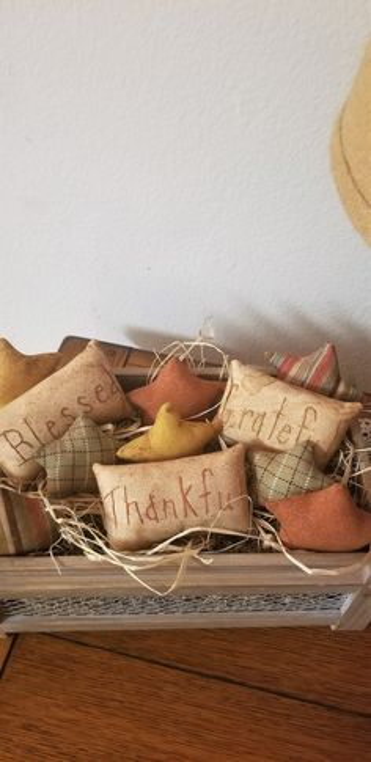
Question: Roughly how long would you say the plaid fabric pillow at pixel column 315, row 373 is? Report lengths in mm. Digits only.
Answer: 89

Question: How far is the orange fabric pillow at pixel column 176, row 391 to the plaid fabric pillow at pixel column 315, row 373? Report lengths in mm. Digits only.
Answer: 125

